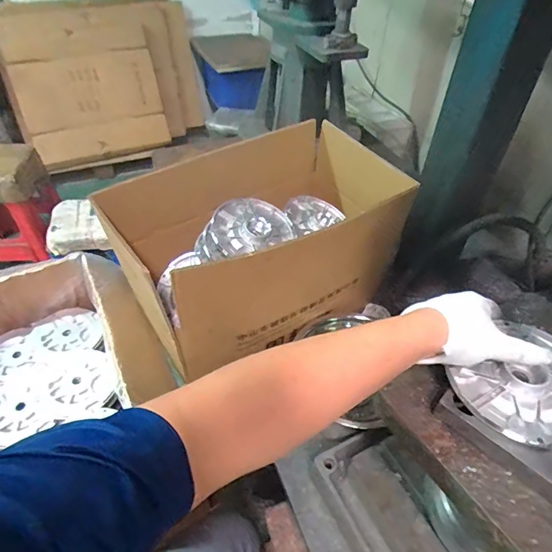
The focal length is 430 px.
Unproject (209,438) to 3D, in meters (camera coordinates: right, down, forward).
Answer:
(-0.048, 0.117, 0.310)

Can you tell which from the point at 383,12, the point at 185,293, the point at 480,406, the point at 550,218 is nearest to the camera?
the point at 480,406

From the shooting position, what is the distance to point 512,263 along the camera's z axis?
96.9 cm

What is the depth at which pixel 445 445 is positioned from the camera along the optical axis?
15.51 inches

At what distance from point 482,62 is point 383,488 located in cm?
66.0

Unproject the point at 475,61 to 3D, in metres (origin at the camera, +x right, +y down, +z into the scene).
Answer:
(0.321, -0.344, 0.692)

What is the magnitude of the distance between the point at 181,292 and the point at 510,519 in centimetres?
44.4

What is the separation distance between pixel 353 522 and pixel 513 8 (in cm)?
75.3

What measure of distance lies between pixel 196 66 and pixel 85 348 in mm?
2083

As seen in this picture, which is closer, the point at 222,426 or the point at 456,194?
the point at 222,426

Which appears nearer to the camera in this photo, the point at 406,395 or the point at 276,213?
the point at 406,395

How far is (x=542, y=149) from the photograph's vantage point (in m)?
1.095

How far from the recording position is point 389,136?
1.577 meters

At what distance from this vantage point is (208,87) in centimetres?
251.3

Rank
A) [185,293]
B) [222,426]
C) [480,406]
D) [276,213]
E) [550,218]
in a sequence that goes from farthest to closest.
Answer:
[550,218], [276,213], [185,293], [480,406], [222,426]

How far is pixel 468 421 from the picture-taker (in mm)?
392

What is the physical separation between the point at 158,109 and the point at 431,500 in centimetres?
236.6

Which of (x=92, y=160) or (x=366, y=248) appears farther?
(x=92, y=160)

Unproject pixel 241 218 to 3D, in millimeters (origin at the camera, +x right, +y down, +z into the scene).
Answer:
(-54, -91, 683)

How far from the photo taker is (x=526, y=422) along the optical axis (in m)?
0.381

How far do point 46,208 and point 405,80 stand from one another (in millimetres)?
1552

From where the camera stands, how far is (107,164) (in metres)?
2.398

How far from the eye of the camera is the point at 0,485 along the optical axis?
226mm
